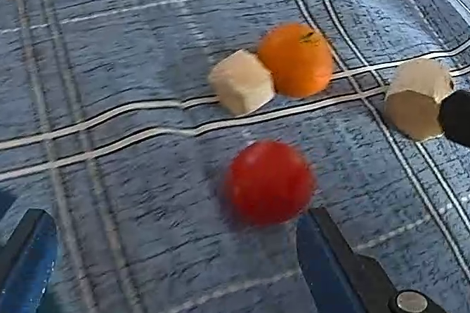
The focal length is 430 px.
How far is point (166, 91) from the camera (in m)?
0.20
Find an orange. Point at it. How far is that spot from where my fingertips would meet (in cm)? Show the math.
Where the fingertips would meet: at (175, 215), depth: about 13.1 cm
Orange: at (296, 55), depth: about 19.0 cm
Forward = object depth - fingertip depth = 19.0 - 13.1 = 5.9 cm
Right of the fingertips: about 5.5 cm
Down from the fingertips: about -5.6 cm
Distance = sqrt(forward^2 + right^2 + down^2) = sqrt(5.9^2 + 5.5^2 + (-5.6)^2) = 9.8 cm
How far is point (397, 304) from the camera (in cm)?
7.0
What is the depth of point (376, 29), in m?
0.24
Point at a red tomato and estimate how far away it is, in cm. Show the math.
Pixel: (269, 185)
Opposite edges: (230, 202), (307, 163)
Span in the image = sqrt((307 - 230)^2 + (202 - 163)^2) = 86 px
Real span: about 3.2 cm
Distance from the camera = focal length * real span / span in the image = 430 * 3.2 / 86 = 16.0 cm
